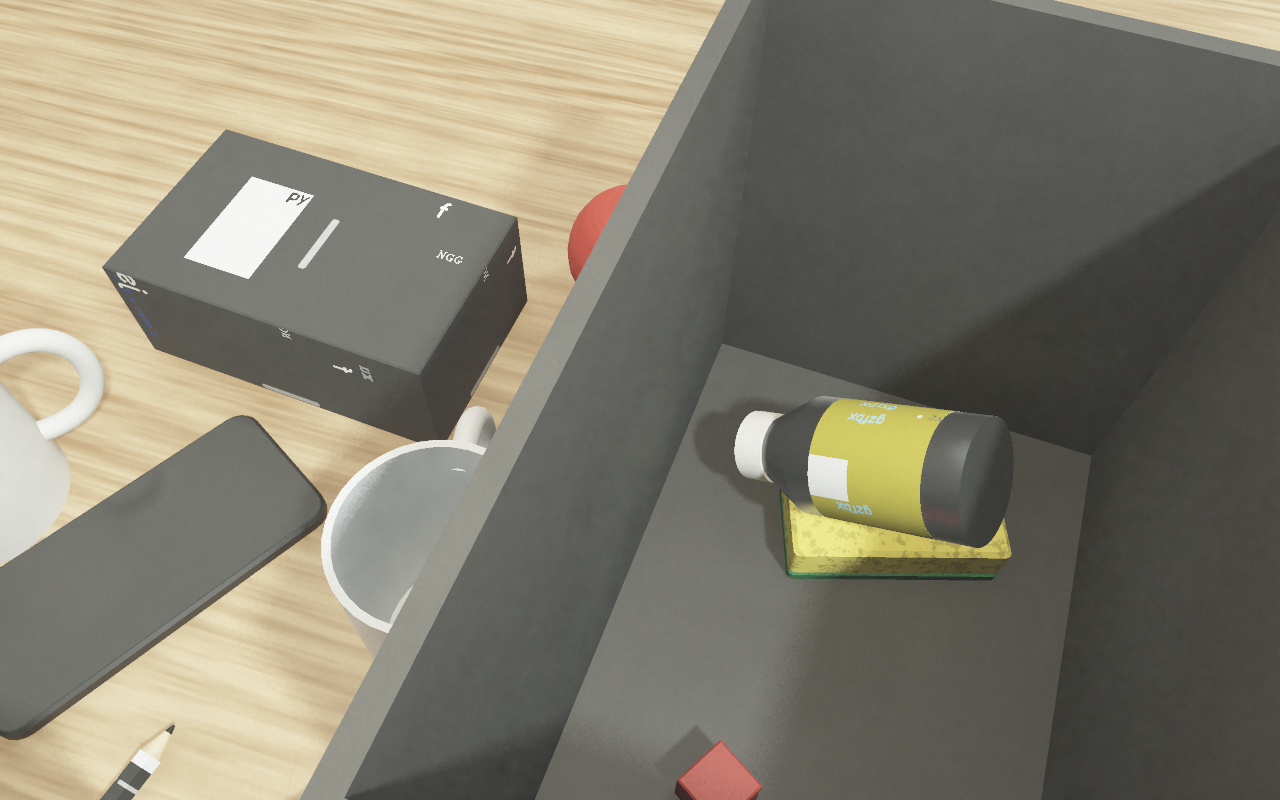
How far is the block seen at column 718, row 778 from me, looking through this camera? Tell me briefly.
Close to 15 inches.
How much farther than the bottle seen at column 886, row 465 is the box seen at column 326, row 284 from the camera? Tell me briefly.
Close to 3 inches.
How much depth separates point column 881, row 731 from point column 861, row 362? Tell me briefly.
3 inches.
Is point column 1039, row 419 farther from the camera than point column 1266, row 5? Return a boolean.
False
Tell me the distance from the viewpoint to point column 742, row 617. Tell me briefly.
Somewhere near 17 inches.
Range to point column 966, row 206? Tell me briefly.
Approximately 15 inches.
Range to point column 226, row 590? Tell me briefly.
About 17 inches from the camera.
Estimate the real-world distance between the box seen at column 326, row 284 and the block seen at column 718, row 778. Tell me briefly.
They're about 11 inches apart.
